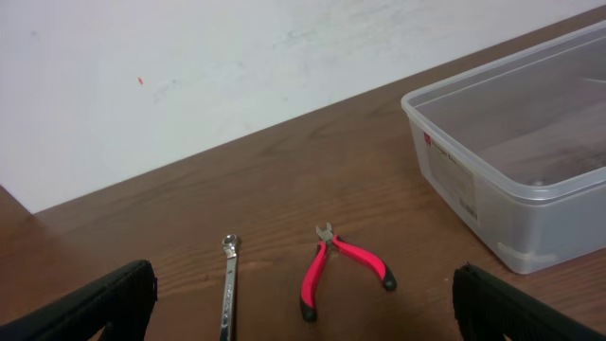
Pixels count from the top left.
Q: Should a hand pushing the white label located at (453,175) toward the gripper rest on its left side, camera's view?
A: No
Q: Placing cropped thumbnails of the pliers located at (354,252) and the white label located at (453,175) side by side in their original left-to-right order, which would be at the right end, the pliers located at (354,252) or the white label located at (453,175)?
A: The white label
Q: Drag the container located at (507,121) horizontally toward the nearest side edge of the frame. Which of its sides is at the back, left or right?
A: Left
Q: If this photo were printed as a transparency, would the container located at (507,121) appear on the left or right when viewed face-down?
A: Left
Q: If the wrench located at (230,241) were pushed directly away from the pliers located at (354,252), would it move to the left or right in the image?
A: Left
